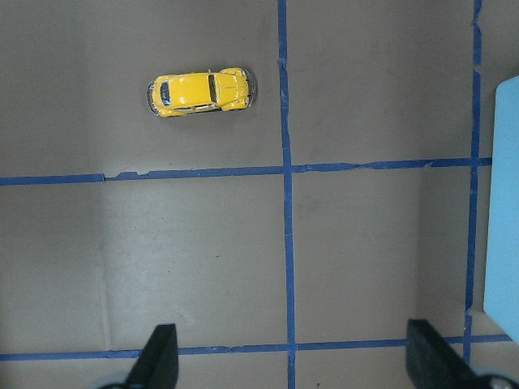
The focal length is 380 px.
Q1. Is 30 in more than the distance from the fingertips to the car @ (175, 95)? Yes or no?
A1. Yes.

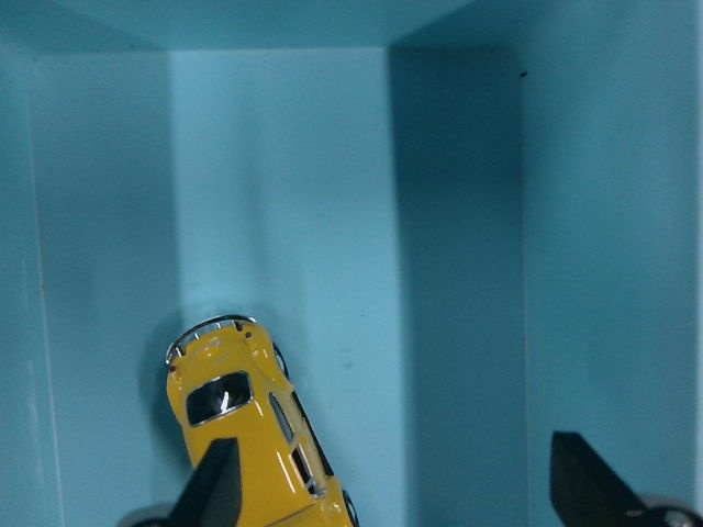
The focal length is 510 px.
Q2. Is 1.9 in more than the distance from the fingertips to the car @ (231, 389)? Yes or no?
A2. No.

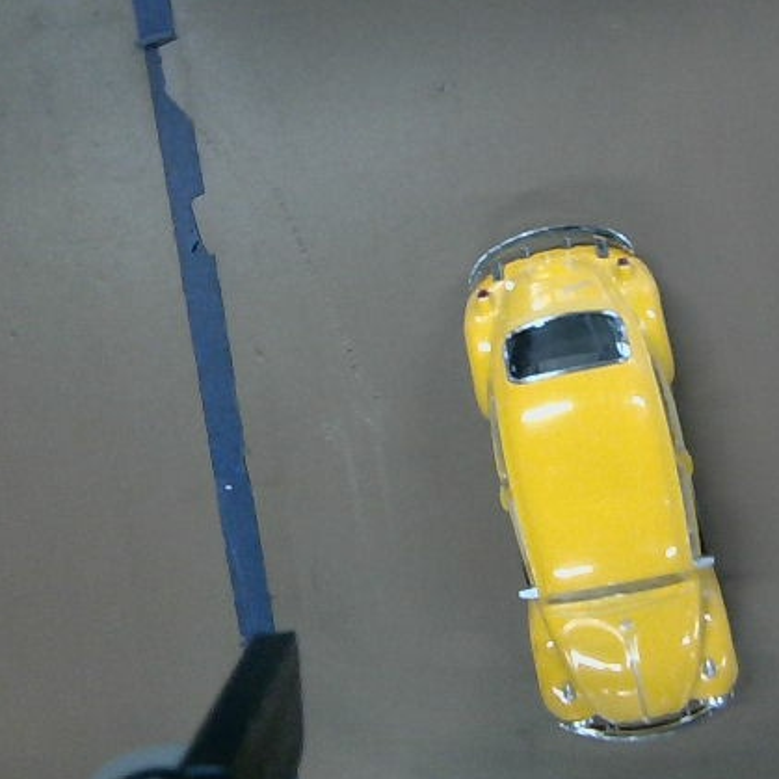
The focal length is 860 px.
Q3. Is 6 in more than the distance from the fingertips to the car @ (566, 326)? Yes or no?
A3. Yes.

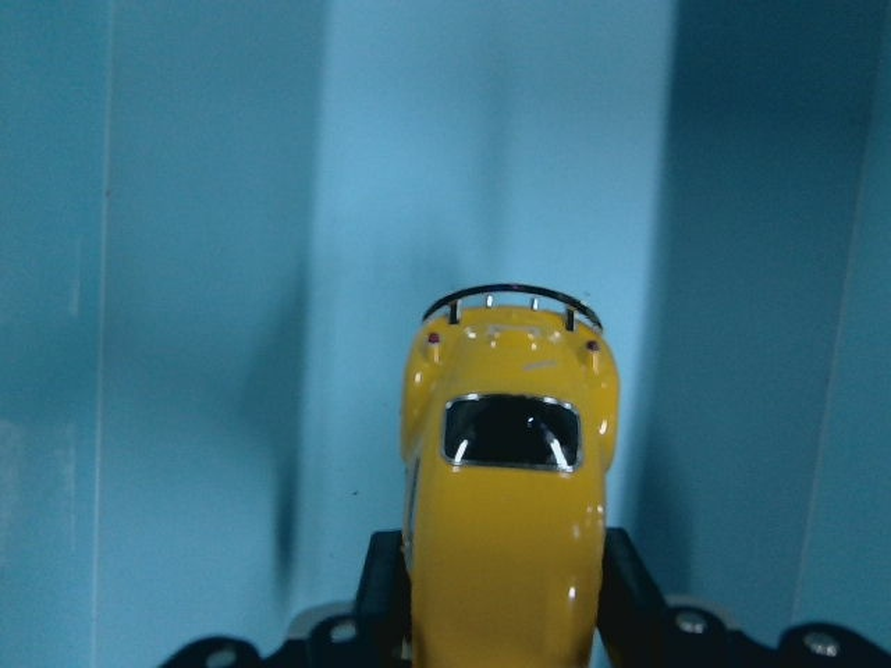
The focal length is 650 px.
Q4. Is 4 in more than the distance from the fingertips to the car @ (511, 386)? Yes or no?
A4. Yes.

